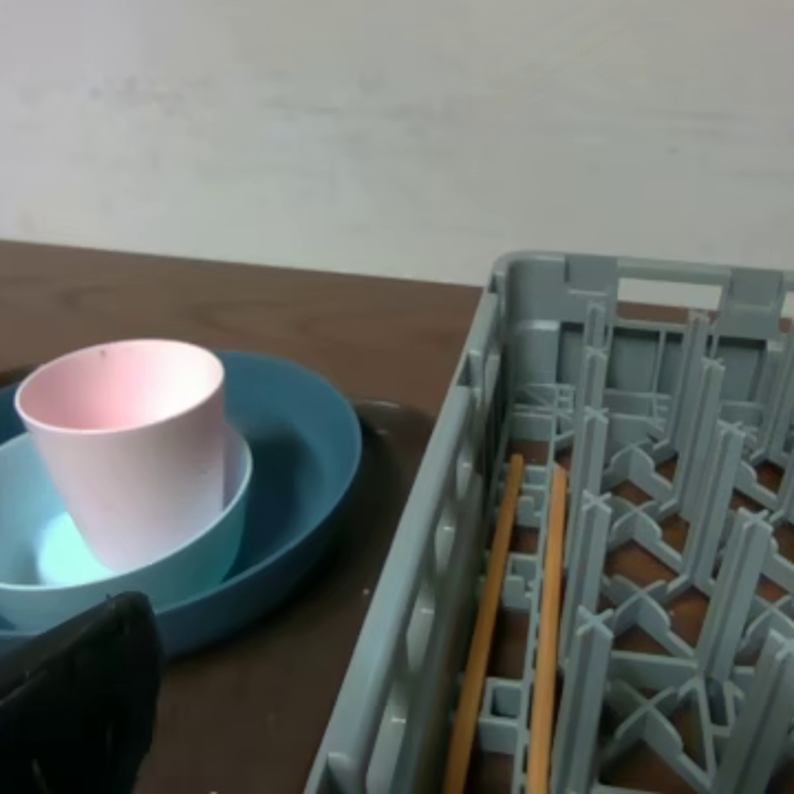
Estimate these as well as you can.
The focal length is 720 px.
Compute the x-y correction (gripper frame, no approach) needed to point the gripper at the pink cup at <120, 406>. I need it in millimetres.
Move the gripper 168mm to the left and 64mm down.
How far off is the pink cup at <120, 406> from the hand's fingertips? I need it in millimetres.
I estimate 277mm.
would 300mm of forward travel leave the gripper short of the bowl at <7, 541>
no
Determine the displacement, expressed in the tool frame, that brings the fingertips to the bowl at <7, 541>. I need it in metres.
In the gripper's own frame, the offset from the fingertips to the bowl at <7, 541> is 0.211m to the left, 0.112m down and 0.177m forward.
